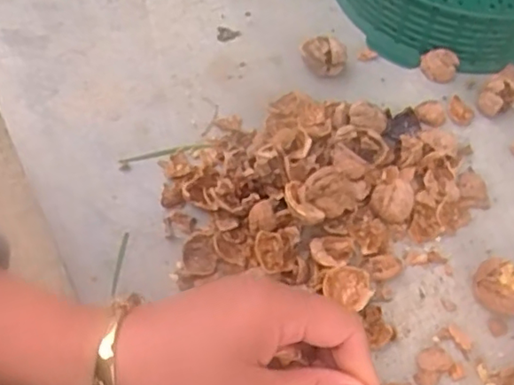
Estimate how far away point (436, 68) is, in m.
0.502
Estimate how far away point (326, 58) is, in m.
0.487
